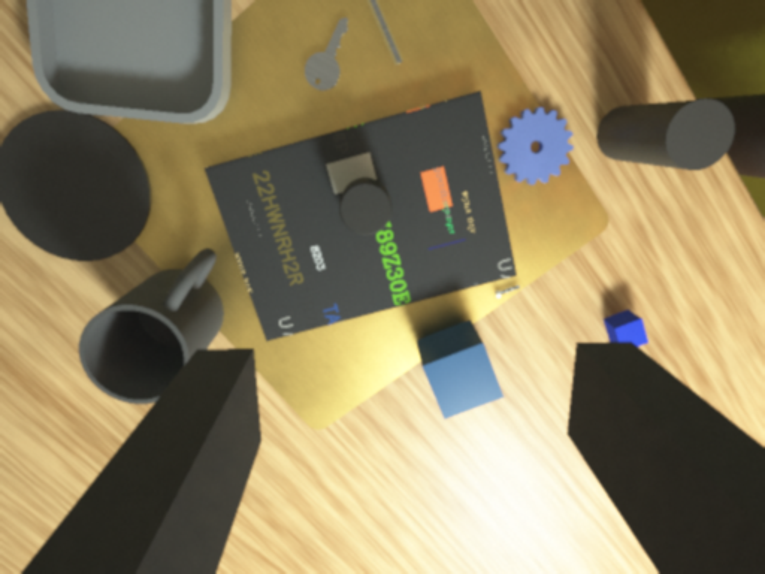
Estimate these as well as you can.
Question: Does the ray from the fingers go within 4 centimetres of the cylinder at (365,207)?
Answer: yes

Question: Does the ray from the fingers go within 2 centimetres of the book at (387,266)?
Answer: no

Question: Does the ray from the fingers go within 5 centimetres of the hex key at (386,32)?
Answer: no

